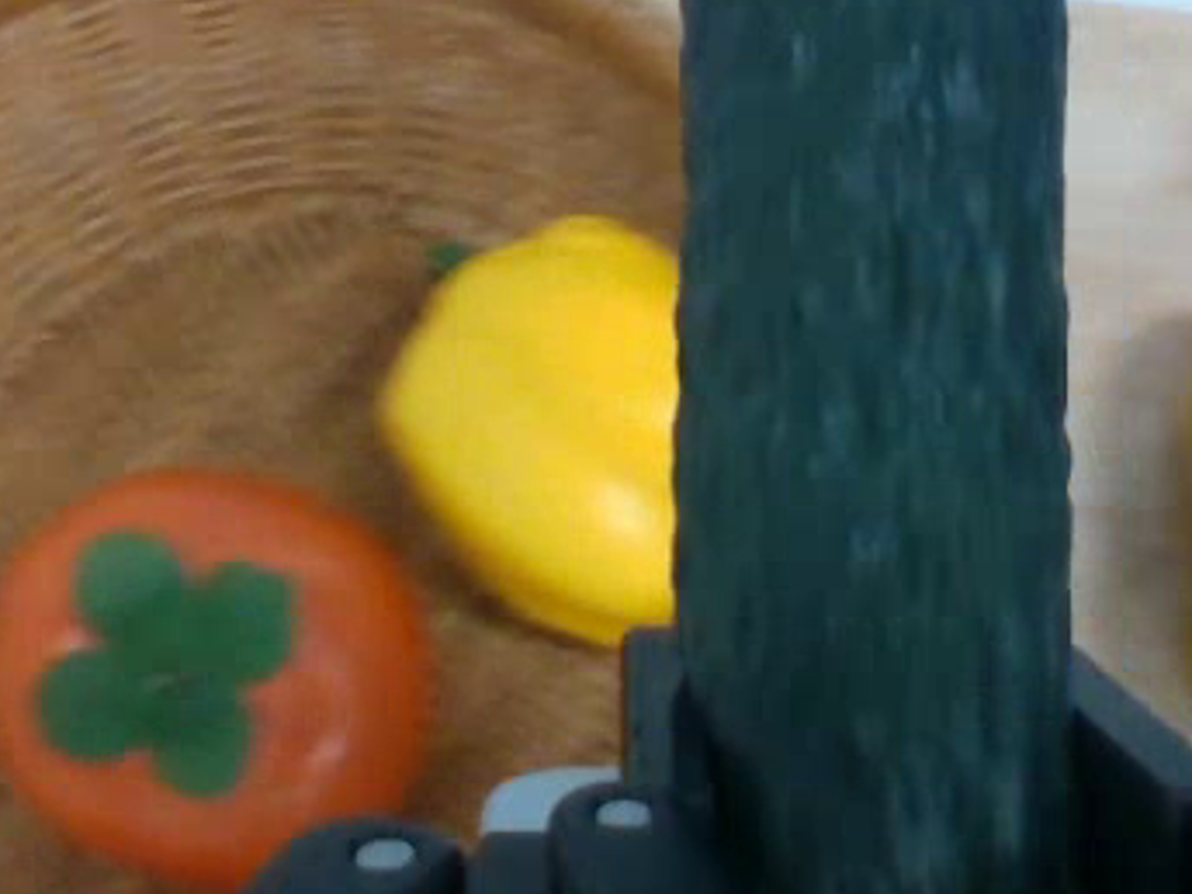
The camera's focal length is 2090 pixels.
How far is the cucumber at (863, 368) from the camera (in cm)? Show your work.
True span ~ 2.9 cm
Edges: (683, 374), (1064, 362)
Span in pixels = sqrt((1064 - 683)**2 + (374 - 362)**2) = 381 px
Depth = focal length * true span / span in pixels = 2090 * 2.9 / 381 = 15.9 cm
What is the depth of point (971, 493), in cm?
15.8
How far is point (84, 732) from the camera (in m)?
0.40
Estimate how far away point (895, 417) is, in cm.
15.7
